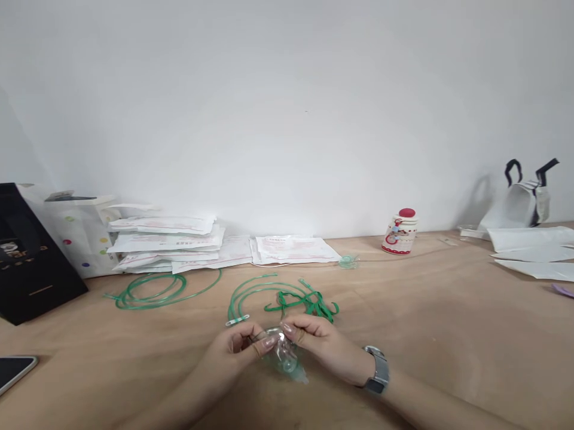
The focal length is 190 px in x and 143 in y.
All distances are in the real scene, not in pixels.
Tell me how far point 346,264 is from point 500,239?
19.91 inches

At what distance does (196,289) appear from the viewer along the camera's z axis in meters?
0.43

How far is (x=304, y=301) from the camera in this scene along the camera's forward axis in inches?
15.52

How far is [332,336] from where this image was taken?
0.734 ft

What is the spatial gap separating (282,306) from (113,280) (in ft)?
1.42

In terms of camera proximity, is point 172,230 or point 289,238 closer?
point 172,230

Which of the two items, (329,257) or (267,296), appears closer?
(267,296)

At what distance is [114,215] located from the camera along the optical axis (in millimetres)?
455

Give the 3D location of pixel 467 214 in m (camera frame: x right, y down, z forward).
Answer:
(0.706, -0.003, 0.815)

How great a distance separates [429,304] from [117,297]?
0.66 metres

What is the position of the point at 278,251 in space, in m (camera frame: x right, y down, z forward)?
(-0.027, 0.147, 0.577)

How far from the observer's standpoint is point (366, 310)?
389 millimetres

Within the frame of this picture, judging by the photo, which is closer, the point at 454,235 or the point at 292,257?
the point at 292,257

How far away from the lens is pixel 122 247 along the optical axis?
0.40m

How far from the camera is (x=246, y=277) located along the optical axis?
481mm

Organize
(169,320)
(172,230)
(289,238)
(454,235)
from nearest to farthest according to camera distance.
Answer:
(169,320) → (172,230) → (289,238) → (454,235)

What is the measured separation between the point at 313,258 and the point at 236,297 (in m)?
0.26

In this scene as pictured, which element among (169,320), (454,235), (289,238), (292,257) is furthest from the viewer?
(454,235)

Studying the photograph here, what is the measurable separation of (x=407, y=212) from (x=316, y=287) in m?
0.39

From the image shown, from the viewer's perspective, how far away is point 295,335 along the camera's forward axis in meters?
0.23

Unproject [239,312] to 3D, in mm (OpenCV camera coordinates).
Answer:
(-93, 253, 360)

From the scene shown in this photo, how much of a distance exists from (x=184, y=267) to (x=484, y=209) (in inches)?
43.84

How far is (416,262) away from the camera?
586mm
